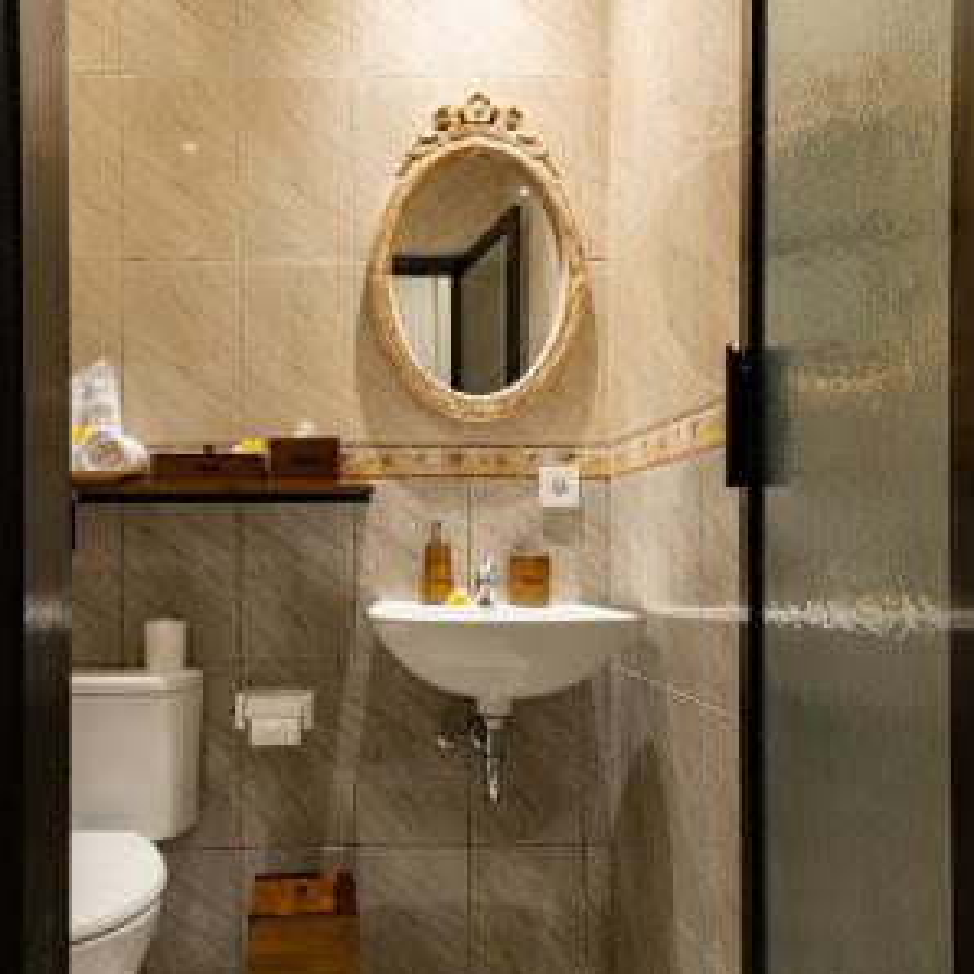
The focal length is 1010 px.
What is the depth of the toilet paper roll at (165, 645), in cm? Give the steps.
Opposite edges: (165, 617), (165, 673)
True size ≈ 11.7 cm
Size in the image = 673 - 617 = 56 px
Depth = focal length × true size / size in the image = 1010 × 11.7 / 56 = 211.0 cm
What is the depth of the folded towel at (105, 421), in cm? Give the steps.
Opposite edges: (106, 359), (106, 477)
True size ≈ 24.3 cm
Size in the image = 477 - 359 = 118 px
Depth = focal length × true size / size in the image = 1010 × 24.3 / 118 = 208.0 cm
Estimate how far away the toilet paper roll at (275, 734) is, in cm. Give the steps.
Opposite edges: (248, 732), (303, 732)
True size ≈ 11.3 cm
Size in the image = 303 - 248 = 55 px
Depth = focal length × true size / size in the image = 1010 × 11.3 / 55 = 207.5 cm
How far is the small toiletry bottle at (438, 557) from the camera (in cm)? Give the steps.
Opposite edges: (436, 520), (436, 604)
True size ≈ 18.2 cm
Size in the image = 604 - 520 = 84 px
Depth = focal length × true size / size in the image = 1010 × 18.2 / 84 = 218.8 cm
